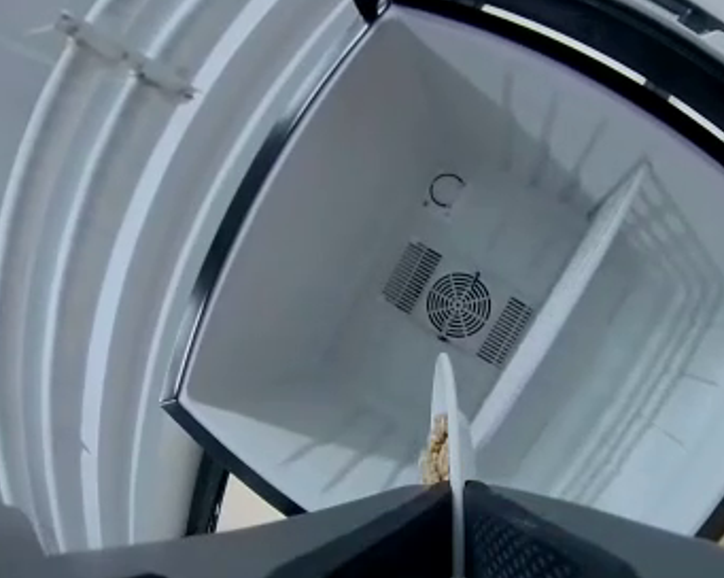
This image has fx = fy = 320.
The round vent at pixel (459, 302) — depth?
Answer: 15.3 in
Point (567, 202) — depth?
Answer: 12.5 in
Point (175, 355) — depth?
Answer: 11.1 in
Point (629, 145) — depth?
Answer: 6.9 in
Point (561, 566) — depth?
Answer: 1.8 in
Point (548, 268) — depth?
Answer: 13.7 in
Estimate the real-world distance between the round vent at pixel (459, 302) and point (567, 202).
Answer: 7.1 in
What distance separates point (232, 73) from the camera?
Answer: 37.0 in
